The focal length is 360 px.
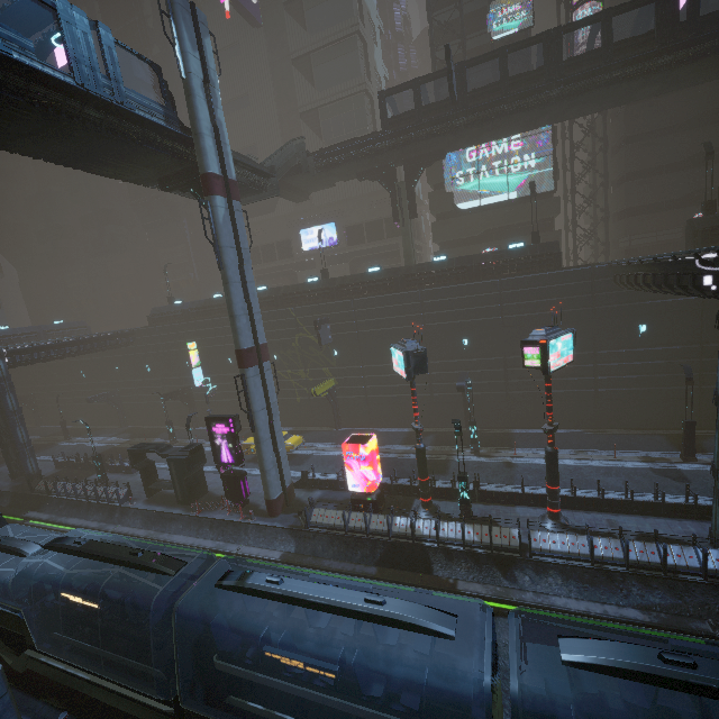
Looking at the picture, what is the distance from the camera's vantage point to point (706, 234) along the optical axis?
22609 millimetres

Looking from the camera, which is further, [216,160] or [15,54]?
[216,160]

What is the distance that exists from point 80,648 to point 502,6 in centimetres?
4933

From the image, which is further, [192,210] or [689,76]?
[192,210]

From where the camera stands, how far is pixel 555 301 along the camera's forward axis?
2597cm

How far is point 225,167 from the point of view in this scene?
61.6 feet

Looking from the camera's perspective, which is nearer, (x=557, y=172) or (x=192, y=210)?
(x=557, y=172)

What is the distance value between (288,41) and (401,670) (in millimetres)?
58609

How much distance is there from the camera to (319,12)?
139 feet

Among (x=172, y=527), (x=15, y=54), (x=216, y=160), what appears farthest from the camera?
(x=172, y=527)

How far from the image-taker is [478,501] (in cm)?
2009

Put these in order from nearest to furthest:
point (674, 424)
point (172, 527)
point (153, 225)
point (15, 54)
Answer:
point (15, 54), point (172, 527), point (674, 424), point (153, 225)

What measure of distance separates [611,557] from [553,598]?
122 inches

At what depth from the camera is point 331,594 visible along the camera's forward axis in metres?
8.62

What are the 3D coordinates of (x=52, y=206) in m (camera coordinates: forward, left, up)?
(59.09, 50.51, 25.21)

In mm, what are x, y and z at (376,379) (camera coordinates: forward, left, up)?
(32219, -1561, -1762)

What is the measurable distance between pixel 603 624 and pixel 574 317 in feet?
62.3

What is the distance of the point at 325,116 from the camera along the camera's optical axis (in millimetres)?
44500

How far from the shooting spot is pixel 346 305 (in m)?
31.8

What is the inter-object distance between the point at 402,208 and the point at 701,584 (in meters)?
29.3

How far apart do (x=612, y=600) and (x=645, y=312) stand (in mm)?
18680

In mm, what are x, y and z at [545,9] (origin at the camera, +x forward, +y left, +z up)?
(65375, -33811, 63638)

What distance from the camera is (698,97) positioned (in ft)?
94.5
